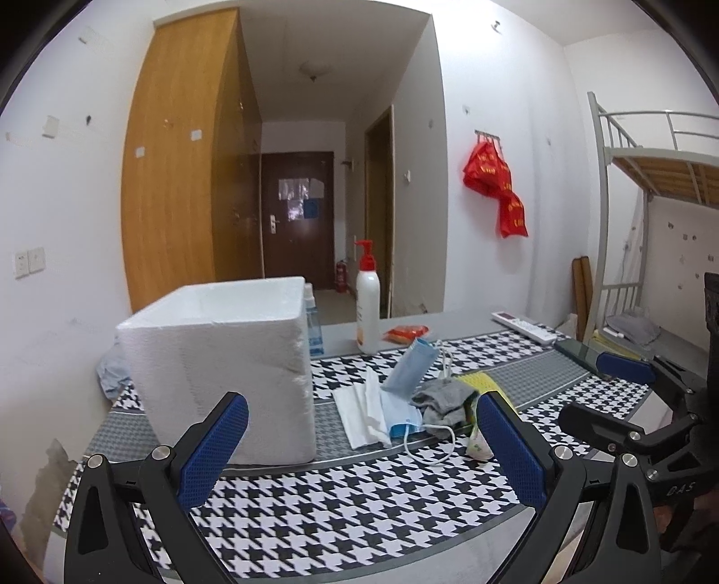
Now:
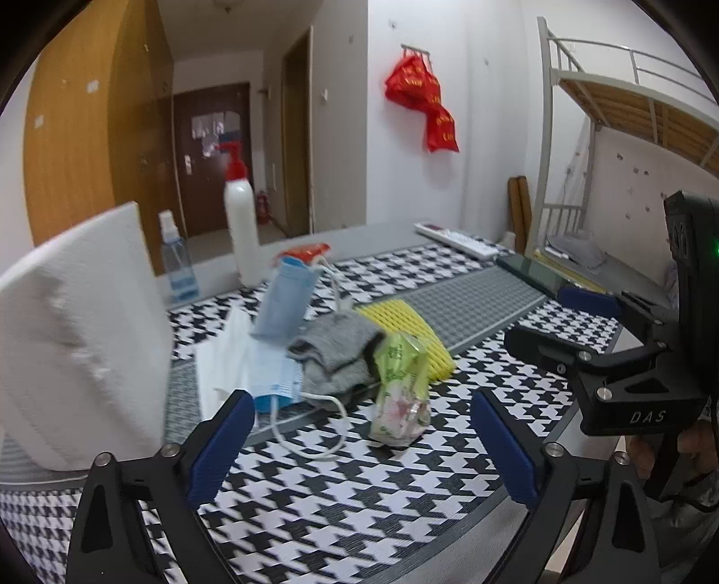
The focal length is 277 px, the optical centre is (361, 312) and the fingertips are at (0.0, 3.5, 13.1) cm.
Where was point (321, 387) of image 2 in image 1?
[437, 422]
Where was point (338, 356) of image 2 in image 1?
[449, 404]
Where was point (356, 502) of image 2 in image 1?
[456, 489]
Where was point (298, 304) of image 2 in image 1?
[421, 370]
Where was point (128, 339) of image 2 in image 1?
[308, 377]
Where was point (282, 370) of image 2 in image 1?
[409, 412]
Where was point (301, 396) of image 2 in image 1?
[424, 427]
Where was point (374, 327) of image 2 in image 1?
[471, 388]
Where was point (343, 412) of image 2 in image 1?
[449, 439]
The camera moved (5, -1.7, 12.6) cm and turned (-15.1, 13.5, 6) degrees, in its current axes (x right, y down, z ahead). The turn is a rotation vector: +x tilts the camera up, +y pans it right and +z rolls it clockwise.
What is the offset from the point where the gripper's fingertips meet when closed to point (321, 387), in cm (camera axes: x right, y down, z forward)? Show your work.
Same point in image 1: (437, 422)
Lens distortion: too large to triangulate
Estimated depth ≈ 19.1 cm
Right of the camera ≈ -2.9 cm
Down from the camera ≈ 5.4 cm
Offset = (right, down, depth) − fingertips = (-2.9, 5.4, 19.1) − (0.0, 3.5, 13.1) = (-2.9, 1.9, 6.0) cm
Between the fingers? no
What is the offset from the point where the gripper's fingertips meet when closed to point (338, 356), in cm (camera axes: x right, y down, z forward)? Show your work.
Same point in image 1: (449, 404)
Lens distortion: too large to triangulate
Estimated depth ≈ 20.3 cm
Right of the camera = (x − centre x) × depth / focal length = (338 − 361) × 20.3 / 277 = -1.7 cm
Down from the camera = (y − centre y) × depth / focal length = (356 − 312) × 20.3 / 277 = 3.2 cm
Offset = (right, down, depth) − fingertips = (-1.7, 3.2, 20.3) − (0.0, 3.5, 13.1) = (-1.7, -0.3, 7.2) cm
Between the fingers? no
